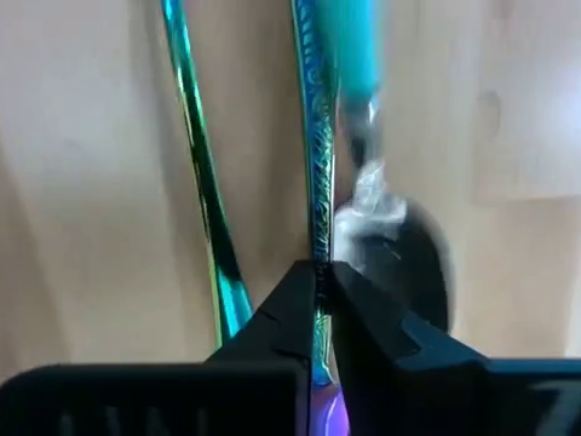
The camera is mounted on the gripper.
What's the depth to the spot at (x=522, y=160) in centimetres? 12.7 cm
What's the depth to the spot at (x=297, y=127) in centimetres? 11.1 cm
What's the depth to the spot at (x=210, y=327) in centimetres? 11.9 cm
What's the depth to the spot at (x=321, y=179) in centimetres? 10.9 cm
